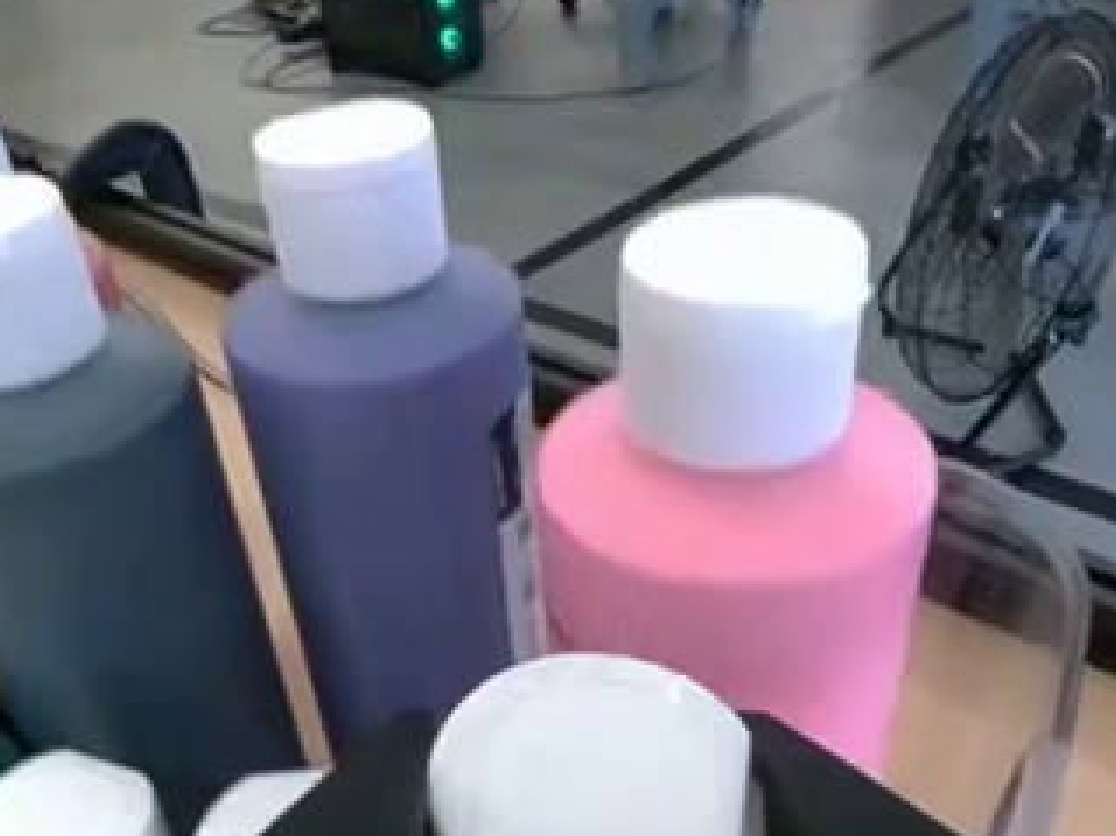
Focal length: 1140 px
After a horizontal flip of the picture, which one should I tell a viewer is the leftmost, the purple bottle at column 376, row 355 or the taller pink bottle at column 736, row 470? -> The taller pink bottle.
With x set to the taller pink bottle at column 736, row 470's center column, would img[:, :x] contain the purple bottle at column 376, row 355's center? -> Yes.
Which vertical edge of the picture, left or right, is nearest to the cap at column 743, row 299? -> Right.
